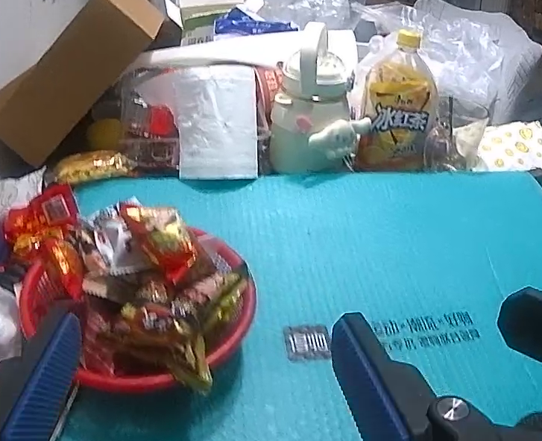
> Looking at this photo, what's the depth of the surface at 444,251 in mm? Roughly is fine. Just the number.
474
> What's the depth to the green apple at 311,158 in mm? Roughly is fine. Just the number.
not visible
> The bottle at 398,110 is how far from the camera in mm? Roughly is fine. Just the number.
545
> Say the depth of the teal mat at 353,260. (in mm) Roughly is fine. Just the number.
454
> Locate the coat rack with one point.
not visible
